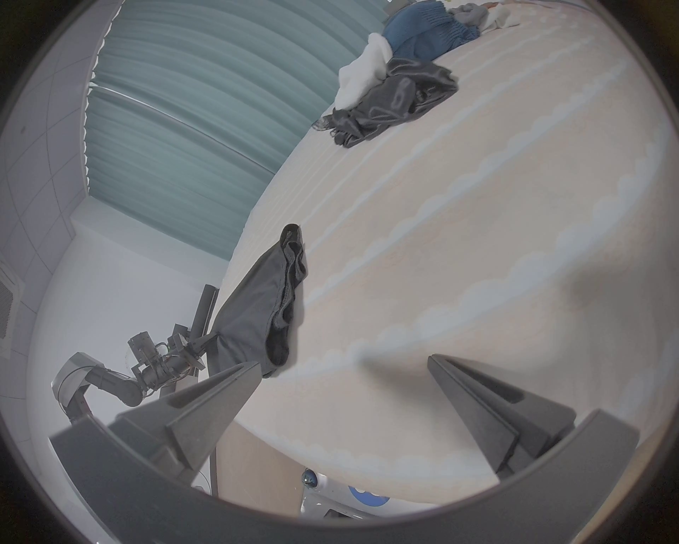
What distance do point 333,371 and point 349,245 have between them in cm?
11.6

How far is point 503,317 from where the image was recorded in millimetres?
66

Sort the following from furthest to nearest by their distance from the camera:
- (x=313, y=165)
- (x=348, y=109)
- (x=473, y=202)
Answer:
(x=313, y=165) → (x=348, y=109) → (x=473, y=202)

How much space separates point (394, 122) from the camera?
0.195 metres

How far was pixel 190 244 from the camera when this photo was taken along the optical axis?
85.70 inches

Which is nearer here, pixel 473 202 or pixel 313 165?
pixel 473 202

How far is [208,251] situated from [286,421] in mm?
2913

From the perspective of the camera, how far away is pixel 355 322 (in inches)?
5.40

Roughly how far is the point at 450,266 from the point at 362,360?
8.3cm

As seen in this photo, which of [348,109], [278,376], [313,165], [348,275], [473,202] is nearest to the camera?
[473,202]

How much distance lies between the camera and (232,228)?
2.060m

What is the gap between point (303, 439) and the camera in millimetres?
126

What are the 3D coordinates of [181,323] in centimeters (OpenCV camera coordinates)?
(-202.2, 65.3, 185.3)

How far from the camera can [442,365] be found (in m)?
0.071

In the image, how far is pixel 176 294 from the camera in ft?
6.383

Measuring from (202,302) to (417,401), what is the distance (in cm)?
272.0

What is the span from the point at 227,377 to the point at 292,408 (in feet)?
0.393

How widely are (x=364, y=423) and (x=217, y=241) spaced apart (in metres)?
2.740

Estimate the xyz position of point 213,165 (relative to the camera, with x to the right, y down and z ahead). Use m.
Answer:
(-1.202, -1.025, 1.387)

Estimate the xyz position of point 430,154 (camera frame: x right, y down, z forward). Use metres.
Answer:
(0.083, -0.106, 0.138)

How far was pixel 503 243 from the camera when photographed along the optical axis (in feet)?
0.249

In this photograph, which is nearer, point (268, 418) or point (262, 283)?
point (268, 418)

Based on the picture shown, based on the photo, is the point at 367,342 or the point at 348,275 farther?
the point at 348,275
